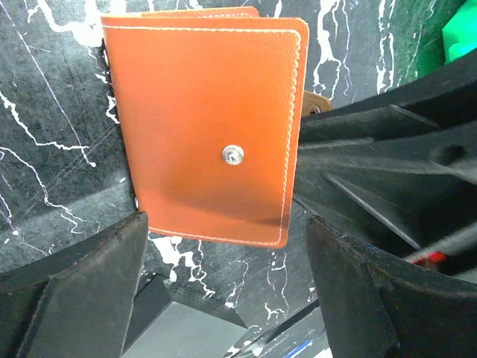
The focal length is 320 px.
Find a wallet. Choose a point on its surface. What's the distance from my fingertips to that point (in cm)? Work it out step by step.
Where the fingertips would meet: pixel (225, 220), depth ≈ 14.9 cm
Wallet: pixel (206, 65), depth ≈ 11.9 cm
Forward = object depth - fingertip depth = 11.9 - 14.9 = -3.0 cm
Right of the fingertips ≈ -0.6 cm
Down from the fingertips ≈ -6.1 cm
Total distance = sqrt(forward^2 + right^2 + down^2) = sqrt((-3.0)^2 + (-0.6)^2 + (-6.1)^2) = 6.8 cm
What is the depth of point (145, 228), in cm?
15.0
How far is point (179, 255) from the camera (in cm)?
21.7
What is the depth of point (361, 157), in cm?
12.1
